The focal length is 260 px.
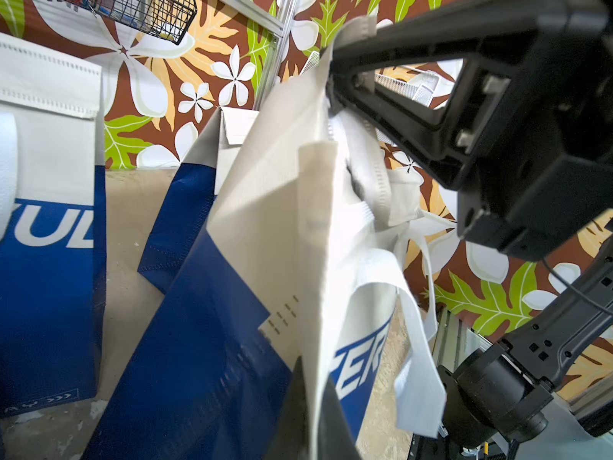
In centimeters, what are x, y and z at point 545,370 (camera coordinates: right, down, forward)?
(27.5, 15.0, 29.0)

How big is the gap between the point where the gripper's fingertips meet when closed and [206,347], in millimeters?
52

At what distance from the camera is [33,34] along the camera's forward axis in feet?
1.342

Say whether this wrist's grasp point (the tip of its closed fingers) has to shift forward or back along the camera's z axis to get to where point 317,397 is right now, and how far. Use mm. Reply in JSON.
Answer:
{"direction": "back", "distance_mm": 25}

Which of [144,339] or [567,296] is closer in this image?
[144,339]

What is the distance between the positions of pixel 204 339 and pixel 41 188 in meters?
0.150

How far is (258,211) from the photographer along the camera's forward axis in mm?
109

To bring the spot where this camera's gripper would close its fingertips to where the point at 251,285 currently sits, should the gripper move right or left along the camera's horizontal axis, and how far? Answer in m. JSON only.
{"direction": "left", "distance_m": 0.025}

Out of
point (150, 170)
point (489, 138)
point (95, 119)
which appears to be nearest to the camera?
point (489, 138)

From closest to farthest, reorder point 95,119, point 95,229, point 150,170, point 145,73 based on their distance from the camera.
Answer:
point 95,119 → point 95,229 → point 145,73 → point 150,170

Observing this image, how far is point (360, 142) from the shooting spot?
0.387 ft

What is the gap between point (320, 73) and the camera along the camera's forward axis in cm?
11.0

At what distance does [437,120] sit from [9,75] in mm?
232

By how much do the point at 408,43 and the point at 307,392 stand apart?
0.113 m

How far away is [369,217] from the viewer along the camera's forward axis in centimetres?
11.3

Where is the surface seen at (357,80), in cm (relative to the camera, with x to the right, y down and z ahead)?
(2.3, -6.3, 11.4)

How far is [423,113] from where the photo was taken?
121mm

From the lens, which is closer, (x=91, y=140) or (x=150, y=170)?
(x=91, y=140)

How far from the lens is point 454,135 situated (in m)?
0.103

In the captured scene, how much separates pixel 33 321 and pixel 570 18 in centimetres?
31.7

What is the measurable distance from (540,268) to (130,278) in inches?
29.03

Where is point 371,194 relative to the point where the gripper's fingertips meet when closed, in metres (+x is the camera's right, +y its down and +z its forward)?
(0.027, -0.064, 0.019)

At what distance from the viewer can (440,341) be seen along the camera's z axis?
1.741 ft

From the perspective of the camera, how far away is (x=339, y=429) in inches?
2.49

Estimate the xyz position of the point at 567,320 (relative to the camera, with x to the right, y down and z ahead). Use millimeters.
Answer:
(305, 98, 293)

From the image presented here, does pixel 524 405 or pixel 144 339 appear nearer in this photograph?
pixel 144 339

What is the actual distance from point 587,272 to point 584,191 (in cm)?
34.9
